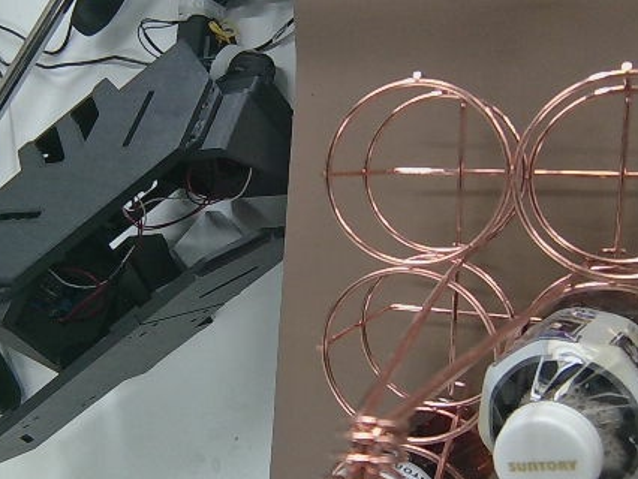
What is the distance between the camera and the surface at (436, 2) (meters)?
0.448 m.

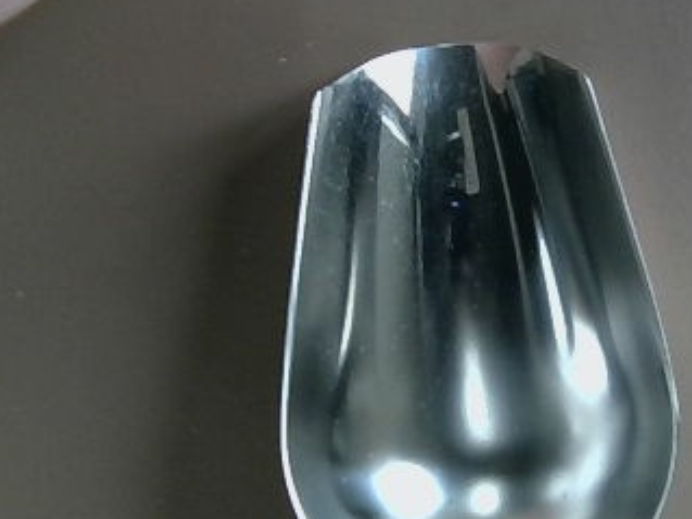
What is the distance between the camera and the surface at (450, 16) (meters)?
0.273 m.

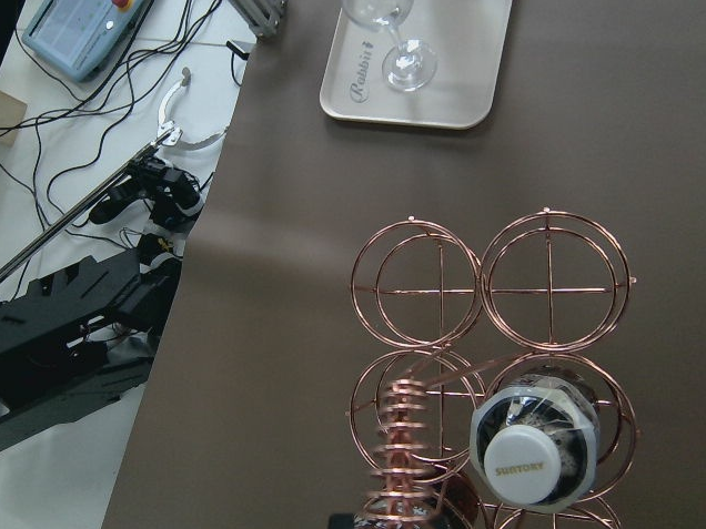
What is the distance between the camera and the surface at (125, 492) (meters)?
0.642 m.

